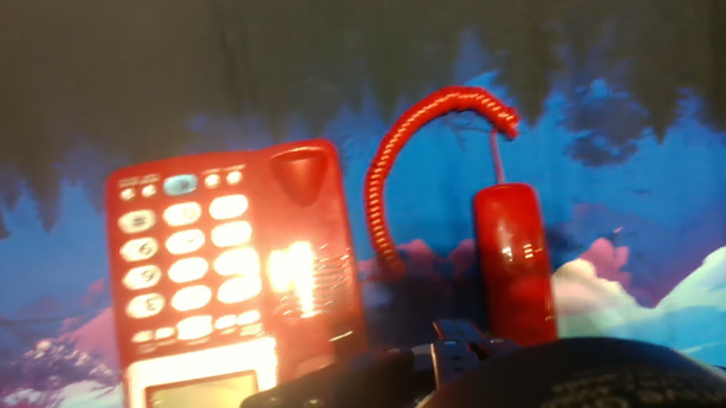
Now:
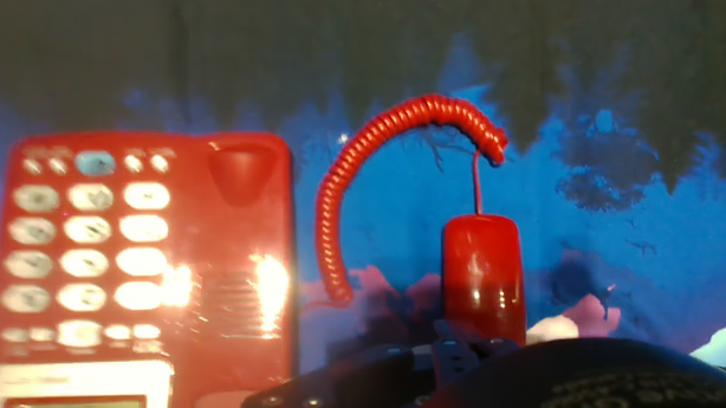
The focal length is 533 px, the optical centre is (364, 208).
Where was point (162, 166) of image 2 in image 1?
[235, 179]
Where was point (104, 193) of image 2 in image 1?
[193, 209]
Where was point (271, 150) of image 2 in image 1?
[322, 154]
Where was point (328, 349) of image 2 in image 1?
[389, 314]
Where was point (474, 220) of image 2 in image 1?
[498, 189]
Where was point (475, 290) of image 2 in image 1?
[505, 249]
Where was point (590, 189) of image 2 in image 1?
[592, 149]
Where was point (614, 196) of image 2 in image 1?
[613, 153]
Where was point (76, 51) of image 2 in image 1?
[140, 90]
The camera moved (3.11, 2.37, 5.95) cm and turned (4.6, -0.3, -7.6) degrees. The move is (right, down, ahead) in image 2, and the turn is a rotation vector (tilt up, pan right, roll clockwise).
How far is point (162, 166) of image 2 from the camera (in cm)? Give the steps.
Match in image 1: (235, 179)
Lens distortion: small
Without the rotation = (235, 179) rotated by (-4.6, 0.3, 7.6) degrees = (240, 205)
Disparity in x = 240 - 162 = 78 px
Pixels from centre = 240 - 364 = -124 px
Depth = (focal length × move right - pixels from centre × move ahead) / disparity = (533 × 3.11 - (-124) × 5.95) / 78 = (1657.63 - (-737.8)) / 78 = 2395.43 / 78 = 30.7 cm
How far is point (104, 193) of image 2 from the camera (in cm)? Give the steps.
Match in image 1: (193, 209)
Lens distortion: small
Without the rotation = (193, 209) rotated by (-4.6, 0.3, 7.6) degrees = (194, 229)
Disparity in x = 194 - 104 = 90 px
Pixels from centre = 194 - 364 = -170 px
Depth = (focal length × move right - pixels from centre × move ahead) / disparity = (533 × 3.11 - (-170) × 5.95) / 90 = (1657.63 - (-1011.5)) / 90 = 2669.13 / 90 = 29.7 cm
